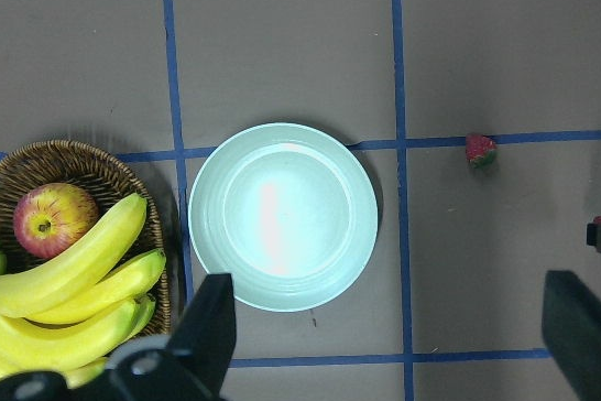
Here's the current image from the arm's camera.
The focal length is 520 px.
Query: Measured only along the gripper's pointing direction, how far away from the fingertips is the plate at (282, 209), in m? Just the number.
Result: 0.377
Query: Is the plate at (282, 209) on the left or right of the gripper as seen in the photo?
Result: left
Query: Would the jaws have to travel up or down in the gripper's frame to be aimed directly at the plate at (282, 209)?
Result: down
